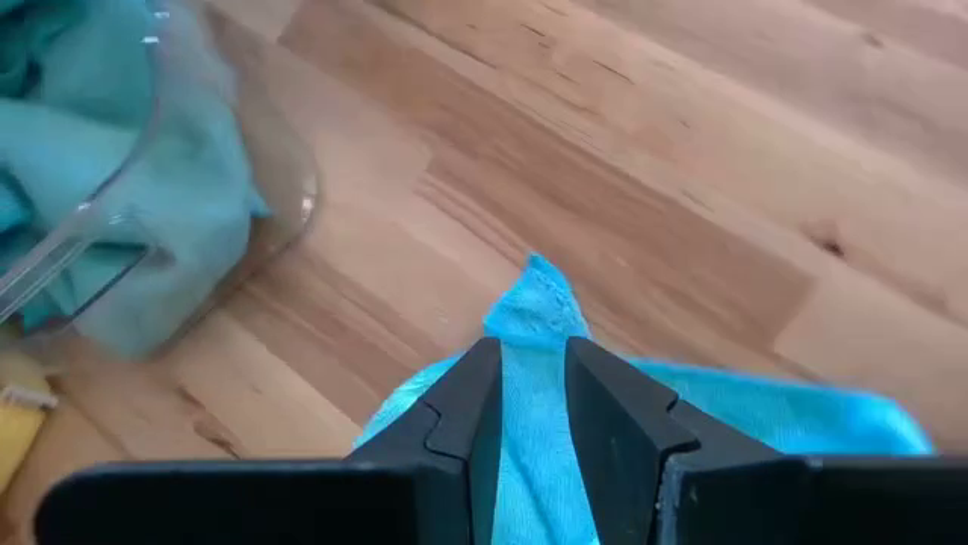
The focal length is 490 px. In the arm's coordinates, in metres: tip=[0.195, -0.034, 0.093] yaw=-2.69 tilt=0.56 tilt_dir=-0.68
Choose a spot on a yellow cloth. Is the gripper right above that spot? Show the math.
Yellow cloth: at (21, 373)
Where the gripper would land: (579, 351)
Error right in the picture ≈ -0.290 m
Error up in the picture ≈ -0.014 m
Picture right, in the arm's axes = (cos(yaw), sin(yaw)) = (cos(-2.69), sin(-2.69)) = (-0.900, -0.436)
Picture up, in the arm's axes = (-sin(yaw), cos(yaw)) = (0.436, -0.900)
Move = error right × picture right + error up × picture up = -0.290 × (-0.900, -0.436) + (-0.014) × (0.436, -0.900) = (0.255, 0.139) m
New position = tip + move = (0.195, -0.034) + (0.255, 0.139) = (0.450, 0.105) m
Distance to move = √(0.255² + 0.139²) = 0.290 m
Lined up (within 0.02 m)? 0.290 ≥ 0.02, so no
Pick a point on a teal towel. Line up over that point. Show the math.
Teal towel: at (805, 418)
Where the gripper would land: (579, 351)
Error right in the picture ≈ 0.083 m
Error up in the picture ≈ -0.024 m
Picture right, in the arm's axes = (cos(yaw), sin(yaw)) = (cos(-2.69), sin(-2.69)) = (-0.900, -0.436)
Picture up, in the arm's axes = (-sin(yaw), cos(yaw)) = (0.436, -0.900)
Move = error right × picture right + error up × picture up = 0.083 × (-0.900, -0.436) + (-0.024) × (0.436, -0.900) = (-0.085, -0.015) m
New position = tip + move = (0.195, -0.034) + (-0.085, -0.015) = (0.110, -0.049) m
Distance to move = √((-0.085)² + (-0.015)²) = 0.086 m
Lined up already (within 0.02 m)? 0.086 ≥ 0.02, so no
